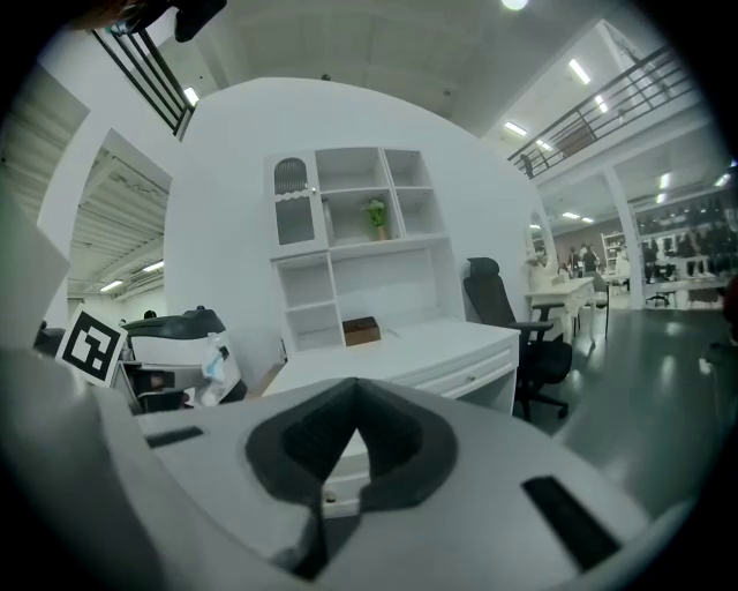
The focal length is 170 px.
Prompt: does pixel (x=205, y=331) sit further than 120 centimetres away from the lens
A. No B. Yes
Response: A

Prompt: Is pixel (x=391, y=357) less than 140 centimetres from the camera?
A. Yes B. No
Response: A

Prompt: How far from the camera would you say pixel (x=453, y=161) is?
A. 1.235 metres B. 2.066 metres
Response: A

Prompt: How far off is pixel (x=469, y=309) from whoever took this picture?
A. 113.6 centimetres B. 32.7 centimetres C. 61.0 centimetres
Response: A

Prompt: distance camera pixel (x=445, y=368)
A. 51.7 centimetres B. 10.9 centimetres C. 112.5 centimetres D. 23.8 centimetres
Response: A

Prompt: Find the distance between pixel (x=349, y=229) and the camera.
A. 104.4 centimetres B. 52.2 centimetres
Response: A

